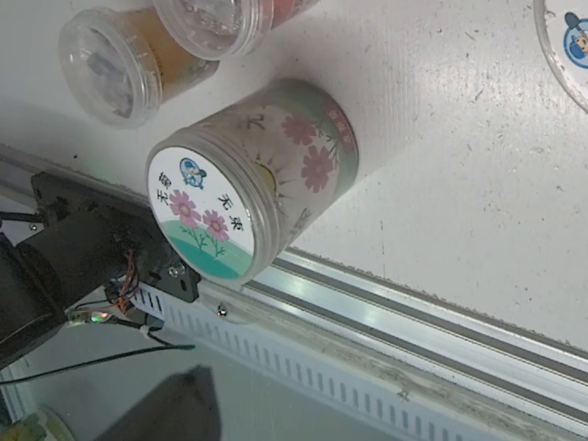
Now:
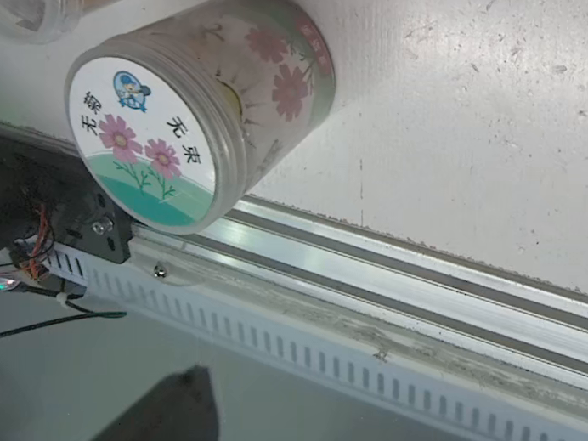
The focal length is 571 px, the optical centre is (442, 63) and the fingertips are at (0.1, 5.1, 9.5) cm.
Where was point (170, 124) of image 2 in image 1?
[220, 200]
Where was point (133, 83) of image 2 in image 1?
[194, 167]
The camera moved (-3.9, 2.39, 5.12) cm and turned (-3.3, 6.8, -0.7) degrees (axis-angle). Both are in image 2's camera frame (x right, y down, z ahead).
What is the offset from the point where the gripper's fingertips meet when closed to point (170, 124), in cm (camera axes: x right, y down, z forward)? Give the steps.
Same point in image 1: (220, 200)
Lens distortion: small, but non-square pixels can throw off triangulation
Depth ≈ 22.9 cm
Right of the camera ≈ -11.0 cm
Down from the camera ≈ 2.3 cm
Offset = (right, down, depth) − fingertips = (-11.0, 2.3, 22.9) − (0.1, 5.1, 9.5) = (-11.1, -2.8, 13.4) cm
Between the fingers? no
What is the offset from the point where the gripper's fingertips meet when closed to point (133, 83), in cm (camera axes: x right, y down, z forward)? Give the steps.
Same point in image 1: (194, 167)
Lens distortion: small, but non-square pixels can throw off triangulation
Depth ≈ 22.8 cm
Right of the camera = (x − centre x) × depth ÷ focal length = (133 − 442) × 22.8 ÷ 571 = -12.3 cm
Down from the camera = (y − centre y) × depth ÷ focal length = (83 − 63) × 22.8 ÷ 571 = 0.8 cm
Offset = (right, down, depth) − fingertips = (-12.3, 0.8, 22.8) − (0.1, 5.1, 9.5) = (-12.4, -4.3, 13.3) cm
Between the fingers? no
